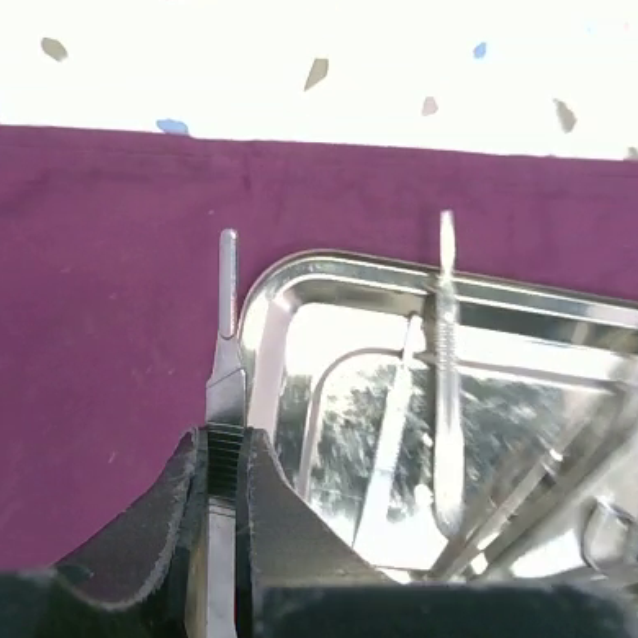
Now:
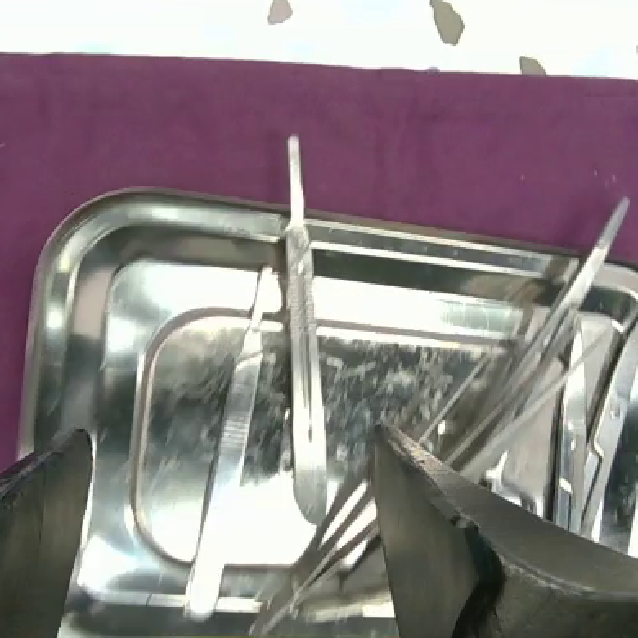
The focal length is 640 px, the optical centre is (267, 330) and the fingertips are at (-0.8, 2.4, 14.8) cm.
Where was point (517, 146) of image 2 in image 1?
[623, 219]
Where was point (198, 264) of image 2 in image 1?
[360, 310]
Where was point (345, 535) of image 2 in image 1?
[476, 545]
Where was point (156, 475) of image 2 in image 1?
[321, 486]
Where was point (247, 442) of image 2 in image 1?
[397, 461]
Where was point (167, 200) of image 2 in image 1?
[340, 259]
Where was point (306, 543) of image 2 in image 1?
[440, 552]
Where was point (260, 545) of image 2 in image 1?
[403, 549]
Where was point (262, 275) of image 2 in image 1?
[411, 321]
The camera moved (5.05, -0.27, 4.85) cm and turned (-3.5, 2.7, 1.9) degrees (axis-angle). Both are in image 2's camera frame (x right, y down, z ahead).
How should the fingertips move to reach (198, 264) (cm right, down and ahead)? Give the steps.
In image 1: (360, 310)
Lens distortion: small
Corrected for the turn = (360, 310) rotated by (3.5, -2.7, -1.9) degrees = (328, 268)
Parallax in x = 328 − 198 = 130 px
Pixels from centre = 328 − 267 = 61 px
Depth = (focal length × move right − pixels from centre × move ahead) / parallax = (640 × 5.05 − 61 × 4.85) / 130 = (3232 − 295.85) / 130 = 2936.15 / 130 = 22.6 cm
Right of the camera = (x − centre x) × depth / focal length = (198 − 267) × 22.6 / 640 = -2.4 cm
Down from the camera = (y − centre y) × depth / focal length = (264 − 330) × 22.6 / 640 = -2.3 cm
Offset = (right, down, depth) − fingertips = (-2.4, -2.3, 22.6) − (-0.8, 2.4, 14.8) = (-1.6, -4.7, 7.8) cm
Between the fingers? no
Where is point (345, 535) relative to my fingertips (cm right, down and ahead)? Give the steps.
In image 1: (476, 545)
Lens distortion: small
Corrected for the turn = (476, 545) rotated by (3.5, -2.7, -1.9) degrees = (446, 493)
Parallax in x = 446 − 345 = 101 px
Pixels from centre = 446 − 267 = 179 px
Depth = (focal length × move right − pixels from centre × move ahead) / parallax = (640 × 5.05 − 179 × 4.85) / 101 = (3232 − 868.15) / 101 = 2363.85 / 101 = 23.4 cm
Right of the camera = (x − centre x) × depth / focal length = (345 − 267) × 23.4 / 640 = 2.9 cm
Down from the camera = (y − centre y) × depth / focal length = (535 − 330) × 23.4 / 640 = 7.5 cm
Offset = (right, down, depth) − fingertips = (2.9, 7.5, 23.4) − (-0.8, 2.4, 14.8) = (3.7, 5.1, 8.6) cm
Between the fingers? no
